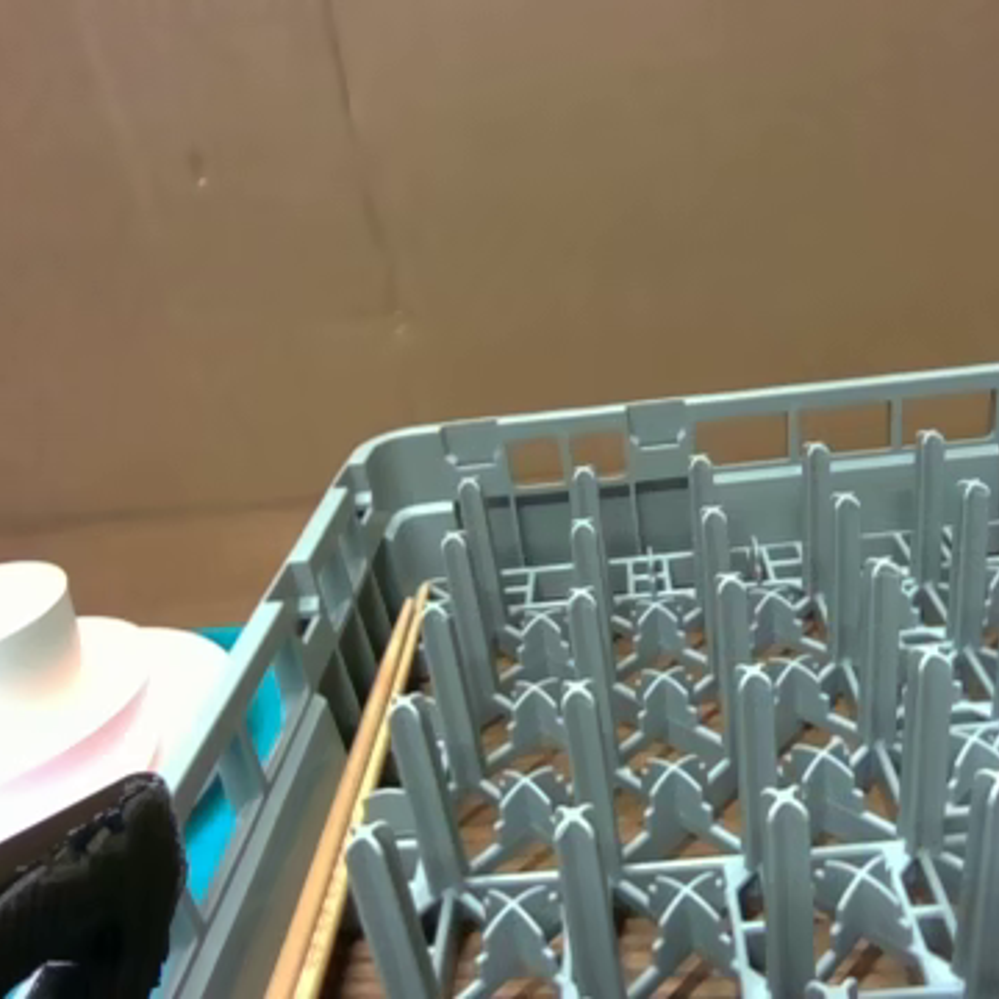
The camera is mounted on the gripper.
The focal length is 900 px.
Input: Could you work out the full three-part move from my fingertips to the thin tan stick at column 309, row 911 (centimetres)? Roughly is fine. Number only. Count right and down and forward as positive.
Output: (-9, 17, 13)
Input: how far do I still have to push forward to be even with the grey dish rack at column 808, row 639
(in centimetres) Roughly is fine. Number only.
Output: 28
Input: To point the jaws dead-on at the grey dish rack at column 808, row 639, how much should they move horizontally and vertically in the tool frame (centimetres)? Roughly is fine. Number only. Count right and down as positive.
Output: (9, 16)
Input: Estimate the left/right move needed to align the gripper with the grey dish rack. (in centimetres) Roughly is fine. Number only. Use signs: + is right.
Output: 9
